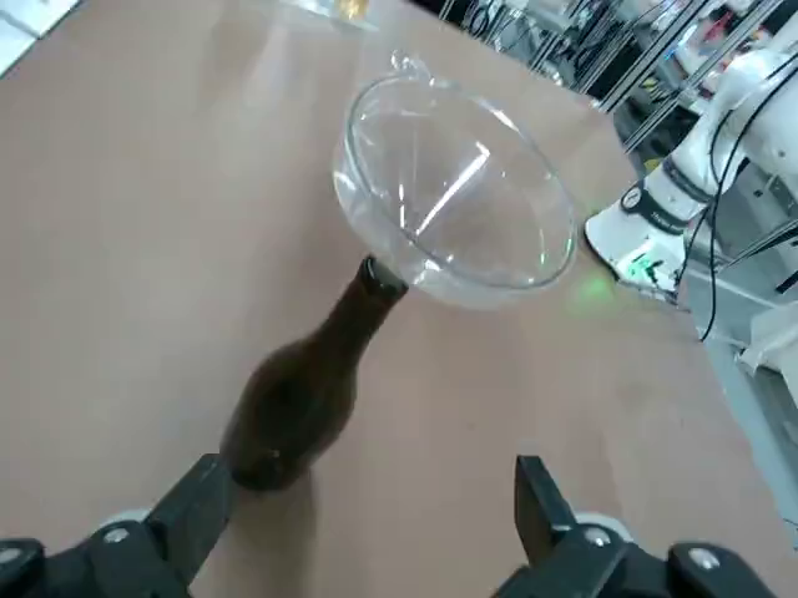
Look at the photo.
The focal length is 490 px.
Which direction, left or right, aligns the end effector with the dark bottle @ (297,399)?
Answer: Left.
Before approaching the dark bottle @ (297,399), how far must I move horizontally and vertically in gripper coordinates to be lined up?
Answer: 6.8 cm left and 3.8 cm down.
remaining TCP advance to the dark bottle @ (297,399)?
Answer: About 17.9 cm.
